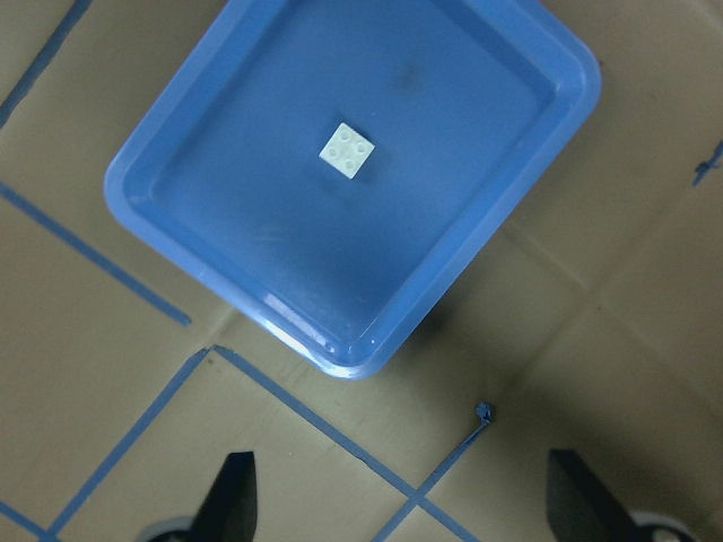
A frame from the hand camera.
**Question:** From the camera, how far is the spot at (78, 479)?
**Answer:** Around 0.461 m.

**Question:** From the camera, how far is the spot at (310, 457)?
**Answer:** Around 0.468 m.

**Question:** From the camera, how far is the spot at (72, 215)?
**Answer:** Around 0.429 m.

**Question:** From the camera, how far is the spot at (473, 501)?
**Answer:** Around 0.479 m.

